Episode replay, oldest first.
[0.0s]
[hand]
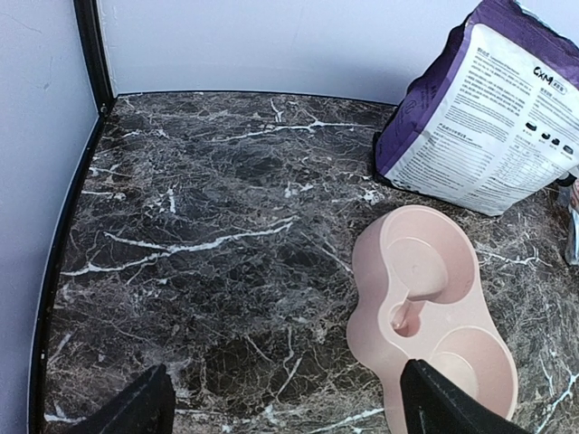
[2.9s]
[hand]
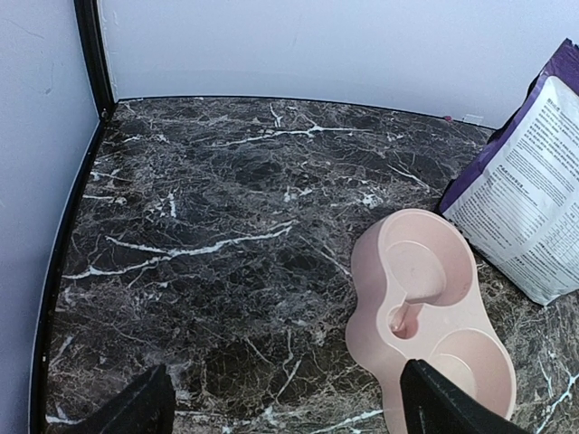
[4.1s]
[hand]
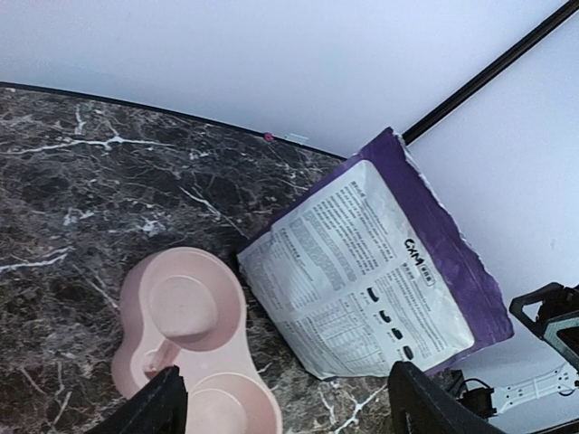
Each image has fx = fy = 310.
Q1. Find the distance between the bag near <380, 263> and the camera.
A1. 312 millimetres

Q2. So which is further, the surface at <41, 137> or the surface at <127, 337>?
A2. the surface at <41, 137>

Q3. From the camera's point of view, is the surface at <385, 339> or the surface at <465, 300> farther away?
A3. the surface at <385, 339>

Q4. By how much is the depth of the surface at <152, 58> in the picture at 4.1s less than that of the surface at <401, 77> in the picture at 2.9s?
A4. 110 millimetres

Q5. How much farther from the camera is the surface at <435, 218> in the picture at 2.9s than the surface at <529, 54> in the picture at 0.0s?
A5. 134 millimetres

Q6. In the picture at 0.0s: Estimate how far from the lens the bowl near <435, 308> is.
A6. 279 millimetres

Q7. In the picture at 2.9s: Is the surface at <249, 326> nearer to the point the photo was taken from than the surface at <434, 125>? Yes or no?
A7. yes

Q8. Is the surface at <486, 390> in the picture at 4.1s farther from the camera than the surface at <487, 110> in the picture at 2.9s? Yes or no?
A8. no

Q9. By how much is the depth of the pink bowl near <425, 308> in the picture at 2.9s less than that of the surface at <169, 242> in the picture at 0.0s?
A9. 52 millimetres

